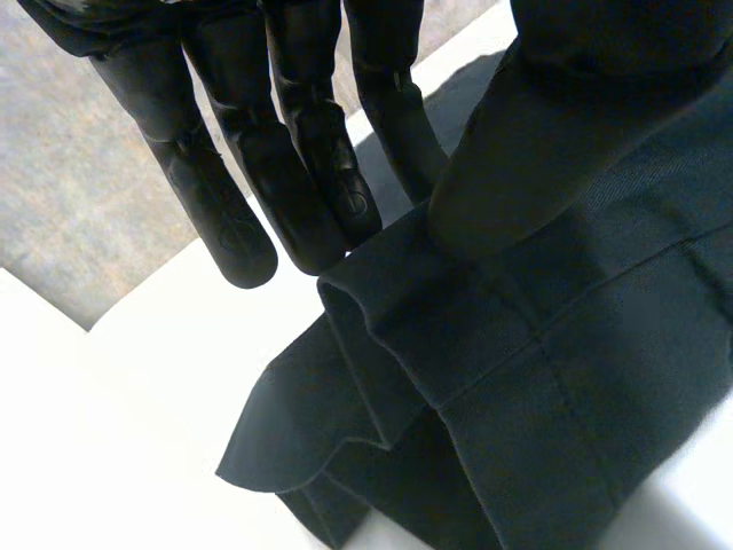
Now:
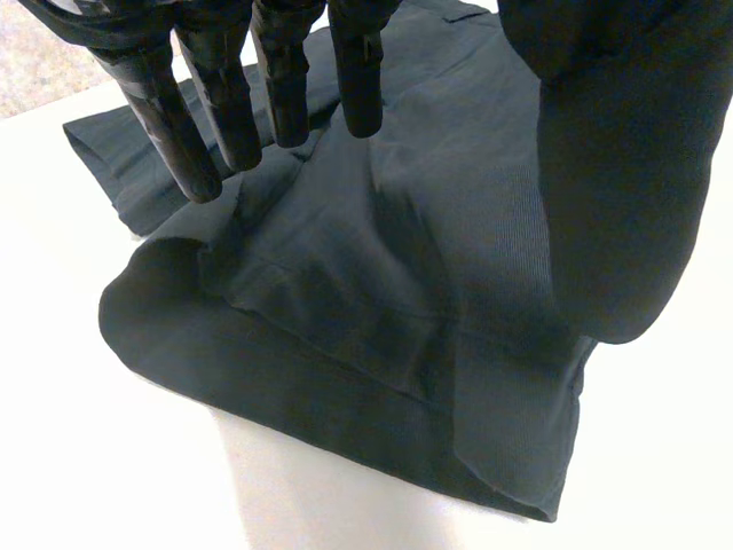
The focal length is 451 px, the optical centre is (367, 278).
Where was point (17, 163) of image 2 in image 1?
[217, 278]
